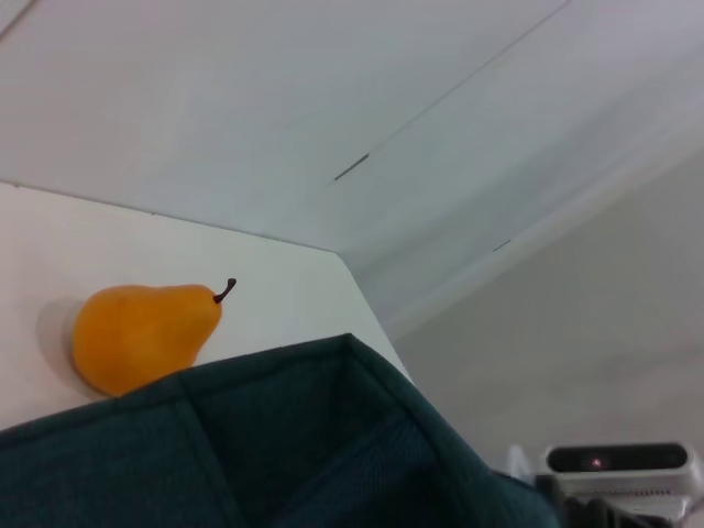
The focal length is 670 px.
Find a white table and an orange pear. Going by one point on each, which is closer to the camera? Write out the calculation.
White table: at (275, 286), depth ≈ 66.6 cm
Orange pear: at (141, 333), depth ≈ 37.3 cm
Depths: 37.3 < 66.6
Answer: orange pear
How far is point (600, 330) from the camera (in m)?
1.50
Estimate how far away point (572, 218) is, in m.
1.42
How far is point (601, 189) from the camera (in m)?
1.30
